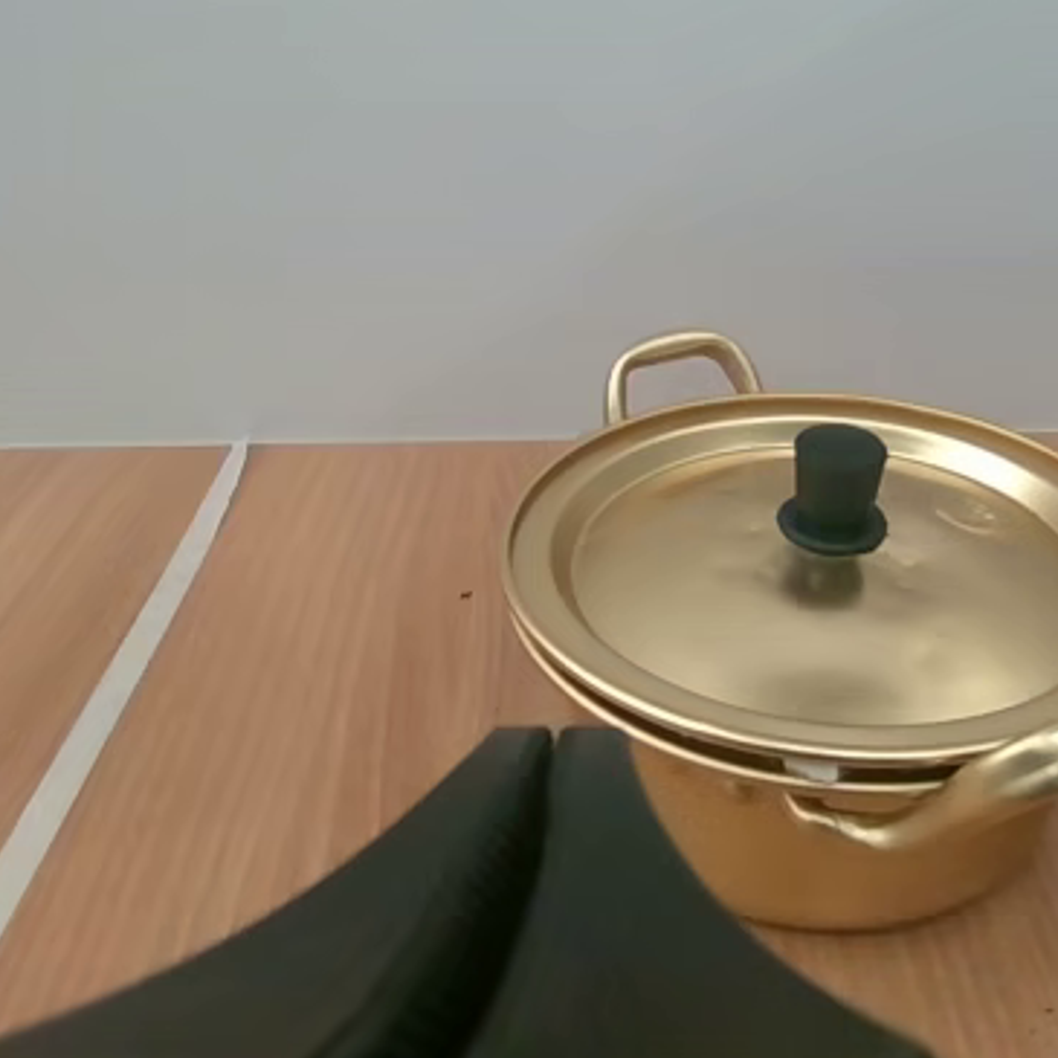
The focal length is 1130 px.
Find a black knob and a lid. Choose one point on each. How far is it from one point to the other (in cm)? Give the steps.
Black knob: at (836, 520), depth ~ 28.0 cm
Lid: at (711, 572), depth ~ 27.8 cm
Gap across the image ~ 3.3 cm
Depth gap = 28.0 - 27.8 = 0.2 cm
Straight-line distance = sqrt(gap across the image**2 + depth gap**2) = sqrt(3.3**2 + 0.2**2) = 3.3 cm
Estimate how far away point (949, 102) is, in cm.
43.2
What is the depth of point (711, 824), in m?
0.247
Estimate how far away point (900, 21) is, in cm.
41.6
